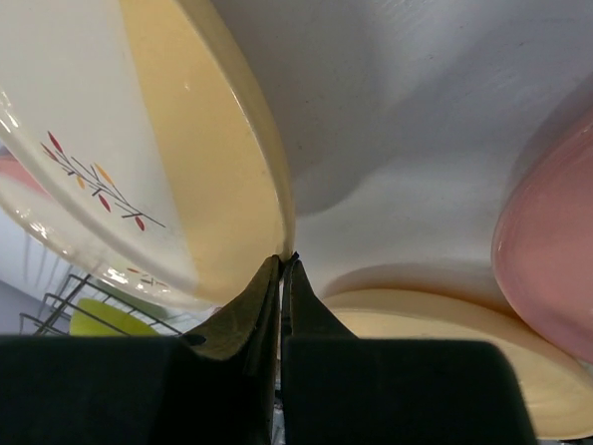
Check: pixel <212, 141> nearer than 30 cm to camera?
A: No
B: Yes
B
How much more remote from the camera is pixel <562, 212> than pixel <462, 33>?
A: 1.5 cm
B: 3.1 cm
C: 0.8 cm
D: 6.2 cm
B
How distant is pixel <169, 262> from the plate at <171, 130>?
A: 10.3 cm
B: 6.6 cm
A
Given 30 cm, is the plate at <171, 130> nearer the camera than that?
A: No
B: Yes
B
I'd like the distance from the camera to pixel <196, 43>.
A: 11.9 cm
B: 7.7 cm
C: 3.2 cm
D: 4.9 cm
A
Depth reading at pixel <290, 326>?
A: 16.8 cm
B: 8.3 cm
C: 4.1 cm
B
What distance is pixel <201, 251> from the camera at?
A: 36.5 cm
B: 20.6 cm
B
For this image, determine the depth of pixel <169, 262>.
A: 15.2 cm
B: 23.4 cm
B
